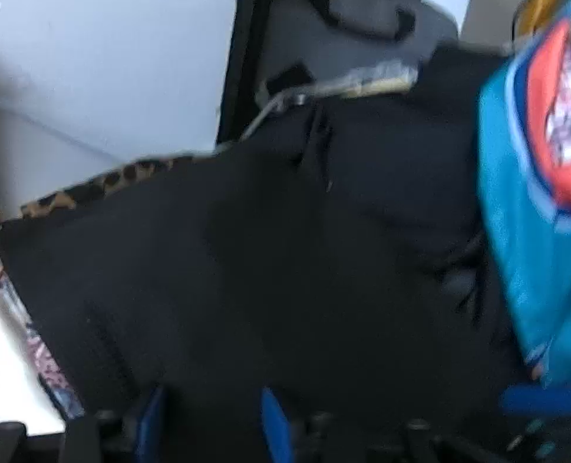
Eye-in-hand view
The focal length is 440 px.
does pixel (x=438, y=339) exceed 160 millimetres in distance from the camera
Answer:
Yes.
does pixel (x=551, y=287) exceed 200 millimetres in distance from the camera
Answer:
Yes.
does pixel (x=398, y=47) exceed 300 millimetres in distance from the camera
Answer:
Yes.
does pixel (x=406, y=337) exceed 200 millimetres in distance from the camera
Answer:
Yes.
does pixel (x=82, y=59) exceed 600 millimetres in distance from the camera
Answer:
No.
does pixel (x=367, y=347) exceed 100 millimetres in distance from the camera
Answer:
Yes.
